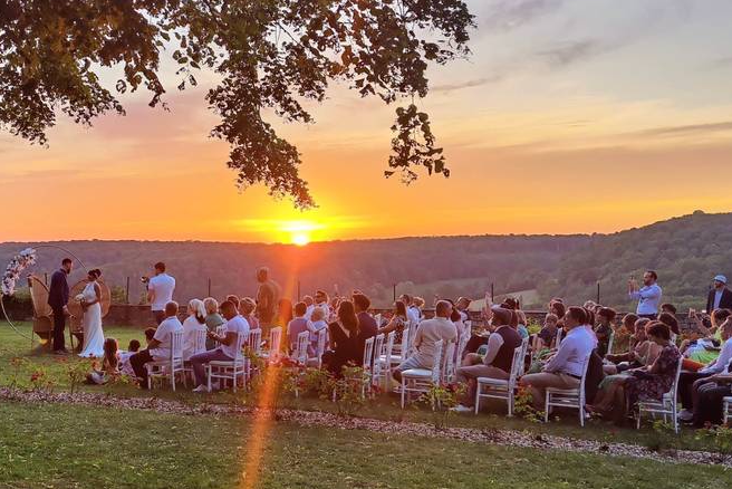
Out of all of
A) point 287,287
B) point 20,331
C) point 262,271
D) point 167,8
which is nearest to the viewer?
point 167,8

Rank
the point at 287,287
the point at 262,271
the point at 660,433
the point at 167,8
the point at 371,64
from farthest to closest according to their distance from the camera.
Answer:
the point at 287,287, the point at 262,271, the point at 660,433, the point at 167,8, the point at 371,64

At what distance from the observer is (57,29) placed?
7.41 meters

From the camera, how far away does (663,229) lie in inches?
2315

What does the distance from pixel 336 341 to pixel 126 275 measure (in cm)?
2176

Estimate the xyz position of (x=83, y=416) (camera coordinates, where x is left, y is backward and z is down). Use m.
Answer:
(3.05, -9.42, 1.86)

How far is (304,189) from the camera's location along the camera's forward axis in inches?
394

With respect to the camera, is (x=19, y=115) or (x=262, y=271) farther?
(x=262, y=271)

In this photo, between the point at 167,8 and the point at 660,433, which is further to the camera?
the point at 660,433

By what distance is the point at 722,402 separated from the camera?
10337 mm

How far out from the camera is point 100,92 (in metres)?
9.47

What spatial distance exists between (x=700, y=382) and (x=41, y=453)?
7.46 meters

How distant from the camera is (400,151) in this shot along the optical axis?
6470 millimetres

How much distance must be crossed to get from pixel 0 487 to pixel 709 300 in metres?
13.1

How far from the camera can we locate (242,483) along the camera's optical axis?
21.3 ft

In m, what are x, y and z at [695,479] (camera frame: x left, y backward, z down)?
(-2.79, -7.47, 1.99)

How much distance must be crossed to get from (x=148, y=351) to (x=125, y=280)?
20.1m

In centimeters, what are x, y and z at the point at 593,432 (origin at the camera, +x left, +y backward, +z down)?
(-253, -980, 209)

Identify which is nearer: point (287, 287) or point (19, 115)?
point (19, 115)

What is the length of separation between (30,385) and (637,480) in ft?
26.9

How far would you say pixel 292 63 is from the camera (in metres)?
8.83

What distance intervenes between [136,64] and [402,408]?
546 centimetres

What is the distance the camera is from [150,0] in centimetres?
754
